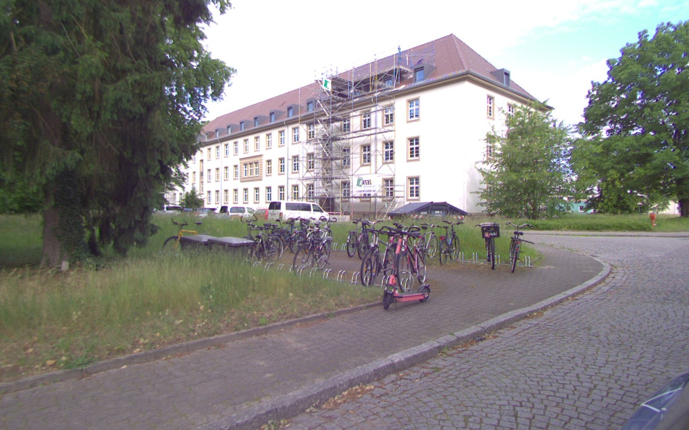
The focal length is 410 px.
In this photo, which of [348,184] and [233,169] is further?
[233,169]

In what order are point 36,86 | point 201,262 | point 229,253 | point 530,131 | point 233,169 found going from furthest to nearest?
point 233,169
point 530,131
point 229,253
point 201,262
point 36,86

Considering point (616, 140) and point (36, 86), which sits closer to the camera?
point (36, 86)

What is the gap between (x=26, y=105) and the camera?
19.3ft

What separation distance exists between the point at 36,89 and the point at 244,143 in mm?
55523

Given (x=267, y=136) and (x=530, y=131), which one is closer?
(x=530, y=131)

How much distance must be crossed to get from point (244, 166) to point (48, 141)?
177 ft

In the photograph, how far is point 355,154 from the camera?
4318 centimetres

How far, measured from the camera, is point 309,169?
48.6m

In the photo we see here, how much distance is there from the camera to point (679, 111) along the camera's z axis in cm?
3838

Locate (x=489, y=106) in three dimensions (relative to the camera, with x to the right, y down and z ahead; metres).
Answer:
(12.55, -9.14, 36.57)

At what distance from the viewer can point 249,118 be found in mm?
64570

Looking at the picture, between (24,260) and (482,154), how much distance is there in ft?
108

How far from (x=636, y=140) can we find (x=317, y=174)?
29803 mm

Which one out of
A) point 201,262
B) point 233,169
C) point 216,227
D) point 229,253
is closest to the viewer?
point 201,262

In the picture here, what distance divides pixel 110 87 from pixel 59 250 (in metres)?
3.81

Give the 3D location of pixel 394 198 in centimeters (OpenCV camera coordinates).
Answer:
(457, -147, 3841)

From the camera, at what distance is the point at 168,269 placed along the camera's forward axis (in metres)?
6.84

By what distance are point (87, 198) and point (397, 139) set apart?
3220 centimetres

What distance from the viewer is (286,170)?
171ft

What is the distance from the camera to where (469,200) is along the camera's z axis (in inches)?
1359

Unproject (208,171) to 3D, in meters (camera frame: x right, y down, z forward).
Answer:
(-22.82, -6.98, 68.02)

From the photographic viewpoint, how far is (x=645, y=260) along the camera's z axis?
1258 cm
